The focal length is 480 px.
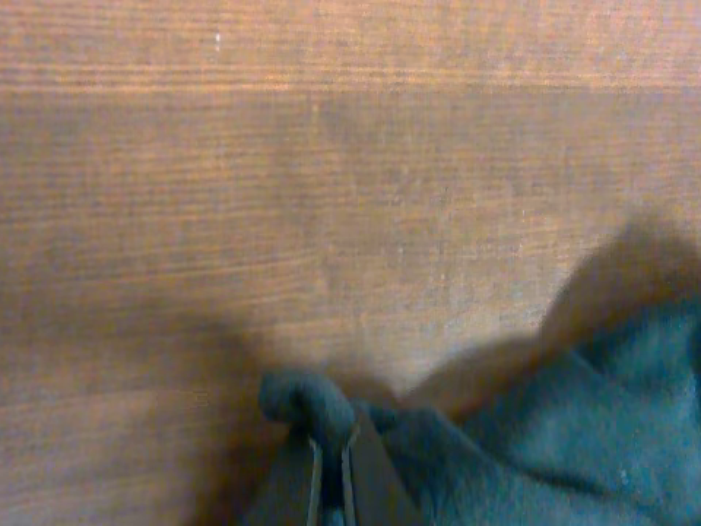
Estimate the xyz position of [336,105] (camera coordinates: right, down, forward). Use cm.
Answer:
(-0.4, -4.3, 12.9)

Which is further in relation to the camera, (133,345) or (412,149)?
(412,149)

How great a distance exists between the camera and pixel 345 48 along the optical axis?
132mm

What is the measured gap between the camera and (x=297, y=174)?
12.3 cm

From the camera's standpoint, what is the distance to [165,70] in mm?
119

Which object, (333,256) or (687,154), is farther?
(687,154)

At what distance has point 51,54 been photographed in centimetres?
11.3

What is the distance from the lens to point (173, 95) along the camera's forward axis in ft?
0.390

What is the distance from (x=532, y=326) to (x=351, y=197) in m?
0.061

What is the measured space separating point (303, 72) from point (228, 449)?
0.098 meters

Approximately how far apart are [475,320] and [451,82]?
0.226 feet

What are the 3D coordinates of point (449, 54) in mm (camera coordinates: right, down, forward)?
(29, -61, 140)

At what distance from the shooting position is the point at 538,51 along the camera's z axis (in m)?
0.148

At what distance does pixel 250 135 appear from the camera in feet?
0.400

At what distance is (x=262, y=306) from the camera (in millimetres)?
115

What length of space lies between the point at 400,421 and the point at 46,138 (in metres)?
0.109

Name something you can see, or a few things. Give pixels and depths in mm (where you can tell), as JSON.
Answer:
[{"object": "shirt", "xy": [627, 422], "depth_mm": 126}, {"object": "dark cloth", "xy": [307, 398]}]

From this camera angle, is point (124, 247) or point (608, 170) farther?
point (608, 170)
